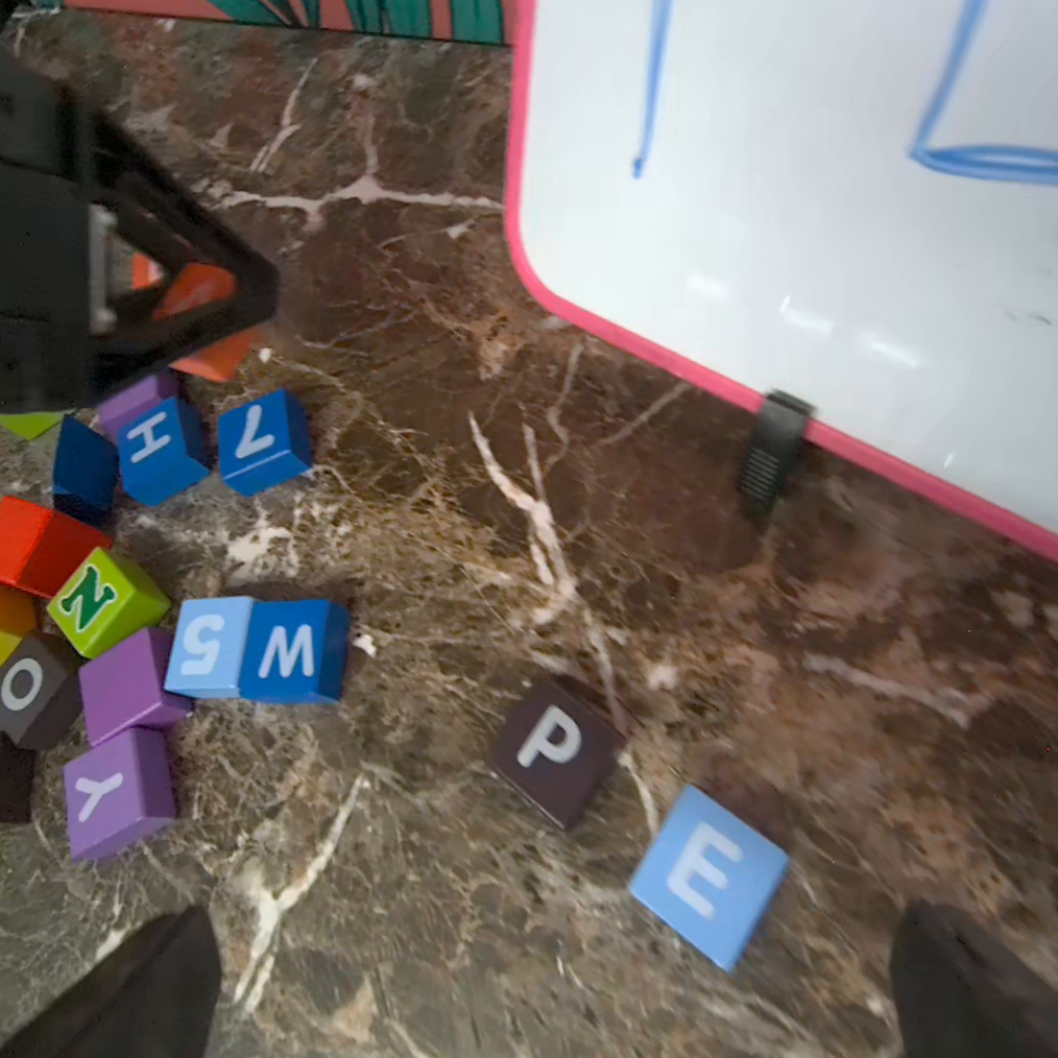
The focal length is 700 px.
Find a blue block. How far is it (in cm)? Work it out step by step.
Pixel: (708, 879)
Edges: (673, 927), (746, 826)
Size in pixels = √((746 − 673)² + (927 − 826)²) = 125 px
Real size ≈ 3.0 cm
Depth = focal length × real size ÷ size in pixels = 700 × 3.0 ÷ 125 = 16.8 cm
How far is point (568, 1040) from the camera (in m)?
0.19
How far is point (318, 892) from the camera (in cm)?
21.7
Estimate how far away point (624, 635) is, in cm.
21.8
